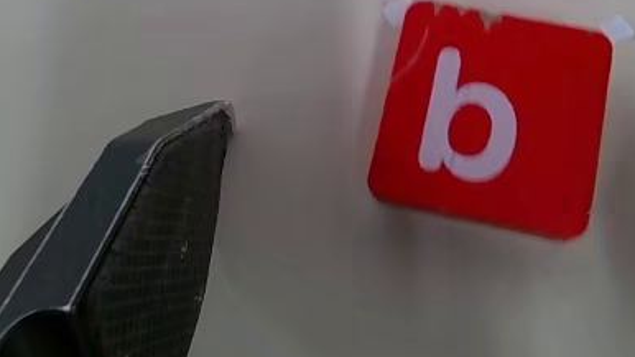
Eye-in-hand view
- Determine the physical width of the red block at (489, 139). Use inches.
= 1.2
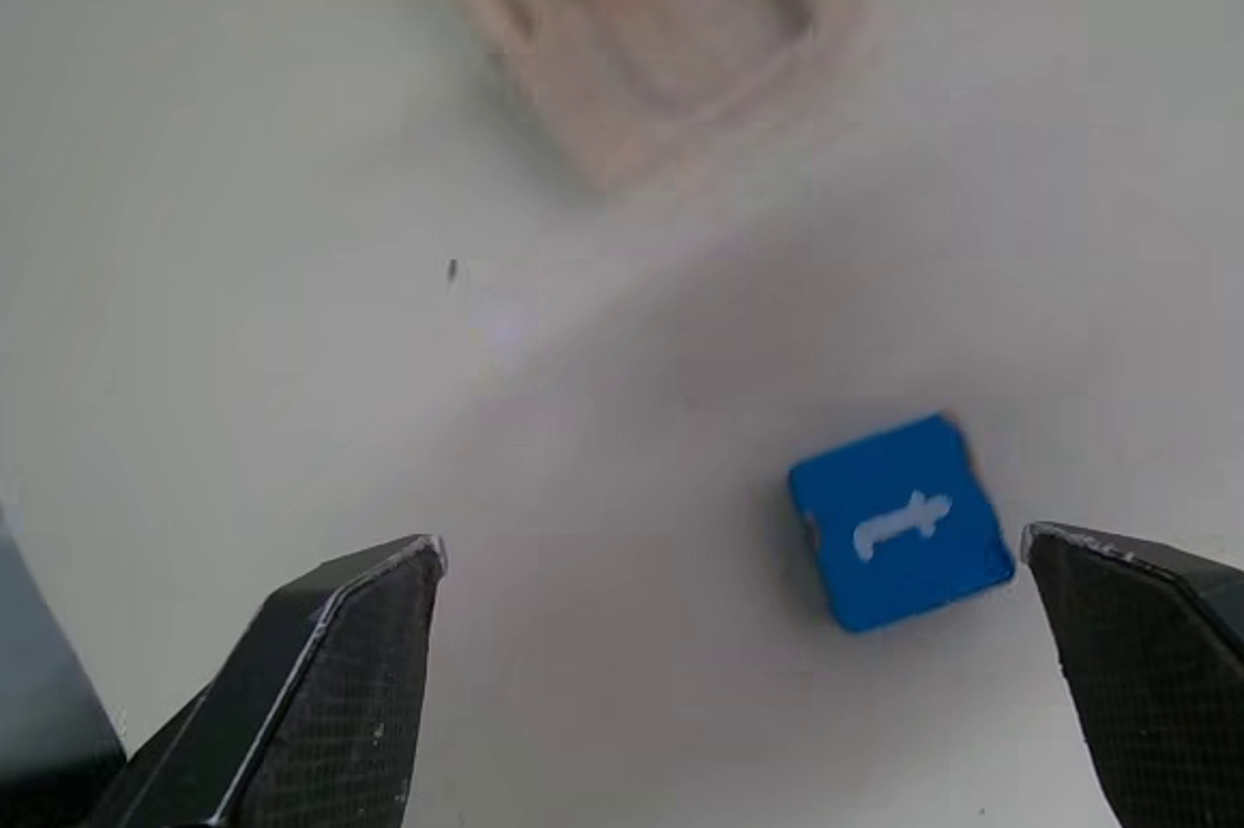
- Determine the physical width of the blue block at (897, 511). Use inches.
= 1.1
